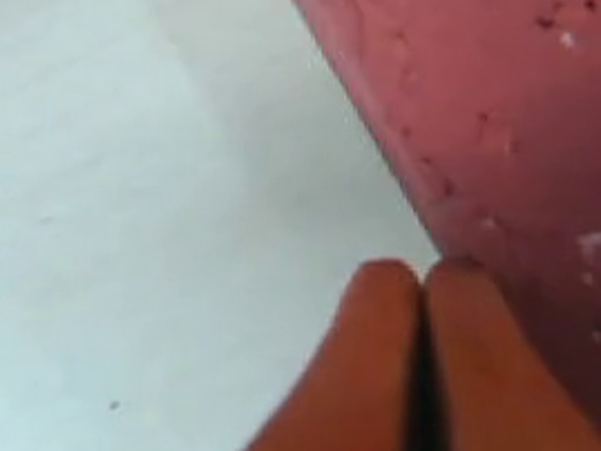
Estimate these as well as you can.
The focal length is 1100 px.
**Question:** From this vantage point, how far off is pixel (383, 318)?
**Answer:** 10.3 cm.

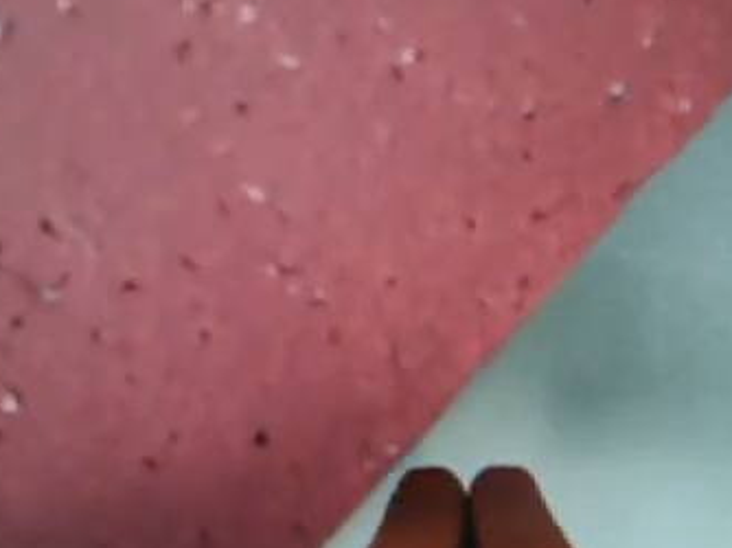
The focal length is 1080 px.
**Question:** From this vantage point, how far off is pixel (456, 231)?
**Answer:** 9.7 cm.

